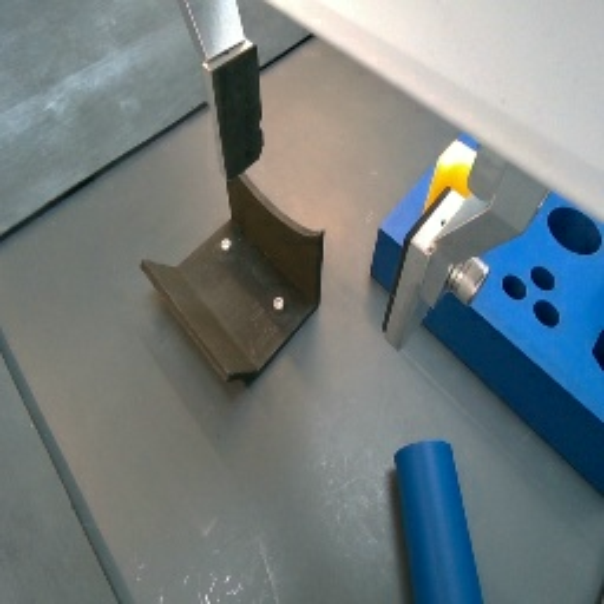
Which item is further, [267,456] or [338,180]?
[338,180]

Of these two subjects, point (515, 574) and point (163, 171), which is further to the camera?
point (163, 171)

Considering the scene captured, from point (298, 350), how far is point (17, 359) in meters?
0.247

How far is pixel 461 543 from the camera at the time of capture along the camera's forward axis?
8.64 inches

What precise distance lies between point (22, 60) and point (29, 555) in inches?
14.59

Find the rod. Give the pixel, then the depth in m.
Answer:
(435, 527), 0.224 m

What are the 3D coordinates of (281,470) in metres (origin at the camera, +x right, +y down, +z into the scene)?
(-0.010, 0.096, 0.278)

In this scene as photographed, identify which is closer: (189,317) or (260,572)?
(260,572)

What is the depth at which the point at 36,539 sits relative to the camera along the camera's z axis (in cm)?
23.2

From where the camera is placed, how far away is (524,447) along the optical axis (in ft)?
0.931

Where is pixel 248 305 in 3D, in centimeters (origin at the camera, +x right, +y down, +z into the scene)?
(-4.2, 0.3, 33.6)

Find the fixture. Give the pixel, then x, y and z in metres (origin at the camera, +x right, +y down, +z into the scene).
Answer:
(239, 296), at (-0.051, -0.004, 0.340)

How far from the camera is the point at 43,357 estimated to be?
321 millimetres

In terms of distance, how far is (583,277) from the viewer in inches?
11.55

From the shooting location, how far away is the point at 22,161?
38.5cm

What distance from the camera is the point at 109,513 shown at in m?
0.265

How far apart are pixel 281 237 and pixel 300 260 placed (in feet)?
0.077

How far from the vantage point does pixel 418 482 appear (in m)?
0.238

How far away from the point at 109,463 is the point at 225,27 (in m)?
0.247
